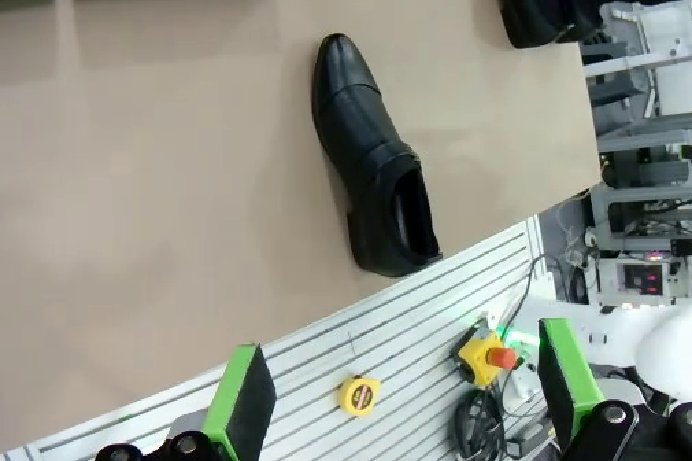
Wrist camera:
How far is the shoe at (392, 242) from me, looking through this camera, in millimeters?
498
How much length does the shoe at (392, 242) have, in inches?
10.6
